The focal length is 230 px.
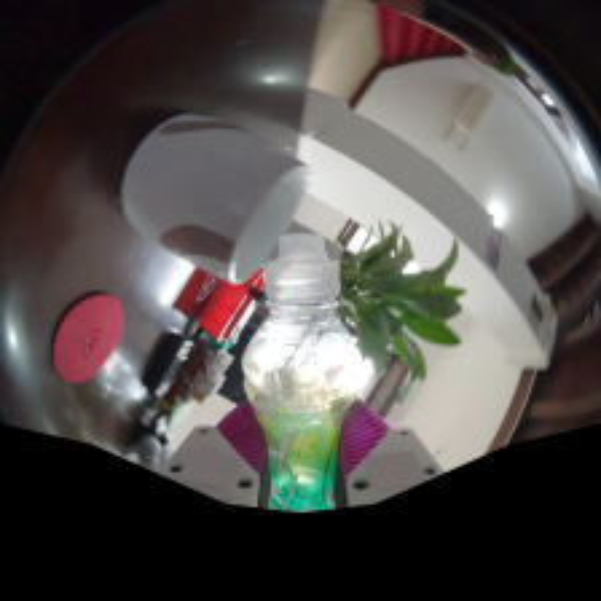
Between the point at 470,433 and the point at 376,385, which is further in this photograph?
the point at 376,385

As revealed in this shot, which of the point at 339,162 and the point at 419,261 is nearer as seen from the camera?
the point at 339,162

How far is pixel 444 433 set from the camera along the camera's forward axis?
2.254m

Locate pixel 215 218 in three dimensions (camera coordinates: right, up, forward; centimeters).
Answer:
(-3.7, 3.5, 9.3)

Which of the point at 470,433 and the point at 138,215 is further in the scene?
the point at 470,433

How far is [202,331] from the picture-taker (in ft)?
1.387

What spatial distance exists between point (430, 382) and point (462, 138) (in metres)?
3.654

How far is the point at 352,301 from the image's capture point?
20.64 inches

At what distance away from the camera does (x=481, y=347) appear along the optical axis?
8.267ft

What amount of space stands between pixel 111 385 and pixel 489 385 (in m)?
3.266

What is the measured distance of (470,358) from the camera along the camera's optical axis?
2.635 meters

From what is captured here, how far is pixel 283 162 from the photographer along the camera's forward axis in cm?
9.7

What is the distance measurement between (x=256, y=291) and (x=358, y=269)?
280 mm

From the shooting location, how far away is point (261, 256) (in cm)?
15.5

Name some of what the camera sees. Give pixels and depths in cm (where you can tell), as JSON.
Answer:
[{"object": "clear plastic bottle", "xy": [296, 363]}, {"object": "green leafy plant", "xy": [398, 296], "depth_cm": 46.2}]

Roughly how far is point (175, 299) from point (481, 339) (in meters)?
3.664

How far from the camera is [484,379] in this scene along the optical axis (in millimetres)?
2147

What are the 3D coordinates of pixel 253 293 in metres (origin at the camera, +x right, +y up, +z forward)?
(-0.079, 0.009, 0.377)
